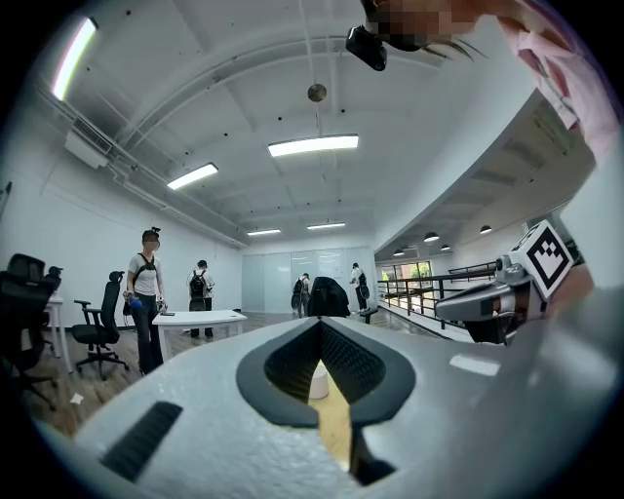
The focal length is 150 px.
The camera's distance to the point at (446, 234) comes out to 5.48 metres.
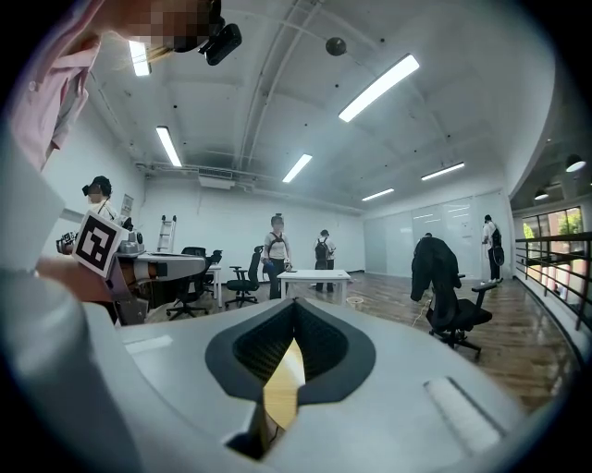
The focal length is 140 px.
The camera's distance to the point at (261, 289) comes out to 3.29 metres.
